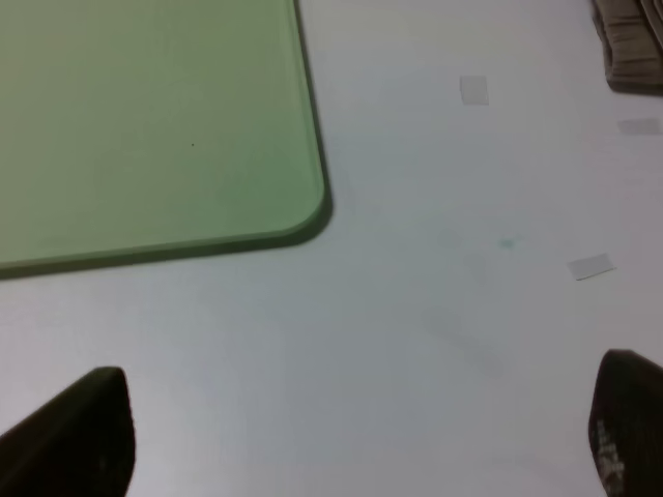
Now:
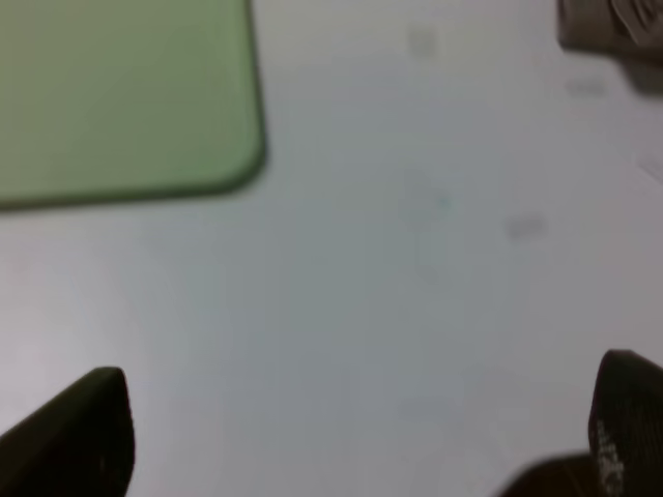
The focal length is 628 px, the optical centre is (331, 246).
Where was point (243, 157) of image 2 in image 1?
[308, 211]
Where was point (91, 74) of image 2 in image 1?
[168, 145]
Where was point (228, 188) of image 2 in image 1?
[295, 241]
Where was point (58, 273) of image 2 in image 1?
[143, 327]
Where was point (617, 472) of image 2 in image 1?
on the gripper
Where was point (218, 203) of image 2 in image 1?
[286, 255]
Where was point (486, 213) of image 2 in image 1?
[549, 252]
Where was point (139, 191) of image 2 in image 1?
[214, 247]
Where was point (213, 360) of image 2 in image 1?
[289, 404]
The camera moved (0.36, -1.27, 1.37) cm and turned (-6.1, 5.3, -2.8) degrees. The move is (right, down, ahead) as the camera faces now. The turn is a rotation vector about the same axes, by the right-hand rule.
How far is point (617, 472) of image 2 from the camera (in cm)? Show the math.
Same point in image 1: it moves with the camera, so can't triangulate
Depth ≈ 9.7 cm
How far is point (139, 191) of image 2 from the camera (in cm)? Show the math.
Same point in image 1: (214, 247)
Lens distortion: small
With the camera's turn undone = (214, 247) rotated by (6.1, -5.3, 2.8) degrees = (153, 172)
Disparity in y = 172 − 191 = -19 px
Pixels from centre = 172 − 246 = -74 px
Depth = (focal length × move down − pixels from centre × move ahead) ÷ disparity = (628 × (-1.27) − (-74) × 1.37) ÷ (-19) = (-797.56 − (-101.38)) ÷ (-19) = -696.18 ÷ (-19) = 36.6 cm
